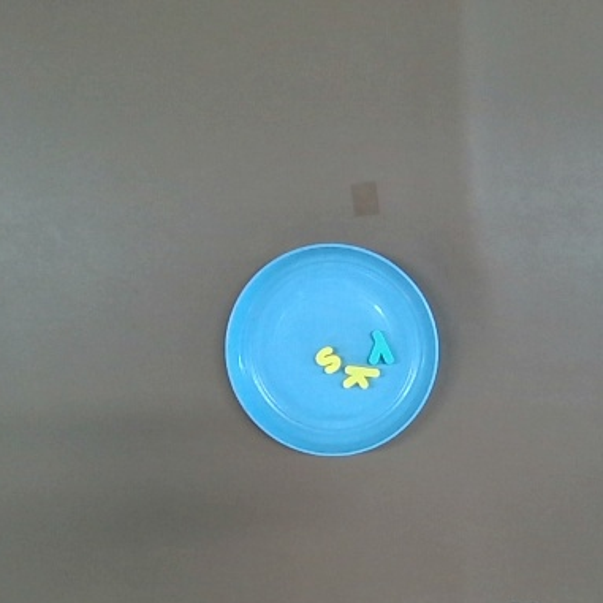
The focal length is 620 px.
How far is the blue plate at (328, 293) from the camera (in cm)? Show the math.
Real size ≈ 19.8 cm
Edges: (225, 349), (437, 349)
Size in the image = 437 - 225 = 212 px
Depth = focal length × real size / size in the image = 620 × 19.8 / 212 = 57.9 cm
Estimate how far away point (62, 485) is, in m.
0.617
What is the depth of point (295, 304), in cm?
58.2
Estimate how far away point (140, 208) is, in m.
0.577
